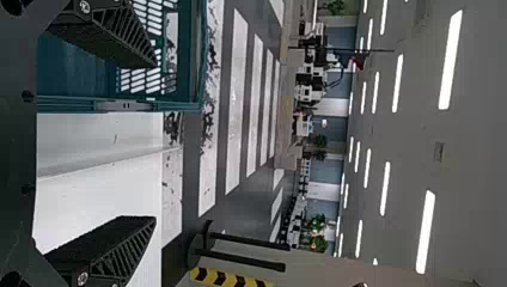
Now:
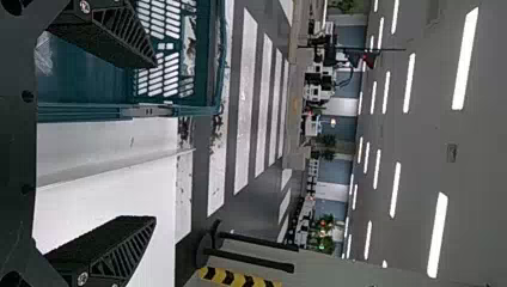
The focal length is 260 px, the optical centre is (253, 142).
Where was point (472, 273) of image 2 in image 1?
[458, 268]
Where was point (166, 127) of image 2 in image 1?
[152, 123]
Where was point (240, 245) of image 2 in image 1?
[232, 245]
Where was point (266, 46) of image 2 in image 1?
[256, 46]
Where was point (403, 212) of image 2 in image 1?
[393, 210]
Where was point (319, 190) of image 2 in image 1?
[311, 190]
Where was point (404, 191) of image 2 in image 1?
[394, 190]
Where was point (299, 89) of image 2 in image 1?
[290, 89]
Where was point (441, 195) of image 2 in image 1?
[429, 193]
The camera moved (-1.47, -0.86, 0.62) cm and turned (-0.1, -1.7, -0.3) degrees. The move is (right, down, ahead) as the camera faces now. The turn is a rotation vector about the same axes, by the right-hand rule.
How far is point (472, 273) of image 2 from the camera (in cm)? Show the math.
Match in image 1: (458, 268)
Lens distortion: small
Corrected for the turn = (458, 268) rotated by (0.1, 1.7, 0.3) degrees = (470, 272)
Disparity in x = 470 − 472 = -2 px, too small to triangulate
Estimated depth ≈ 274.2 cm
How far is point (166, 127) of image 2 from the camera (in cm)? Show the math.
Match in image 1: (152, 123)
Lens distortion: small
Corrected for the turn = (152, 123) rotated by (0.1, 1.7, 0.3) degrees = (161, 122)
Disparity in x = 161 − 166 = -5 px, too small to triangulate
Estimated depth ≈ 53.7 cm
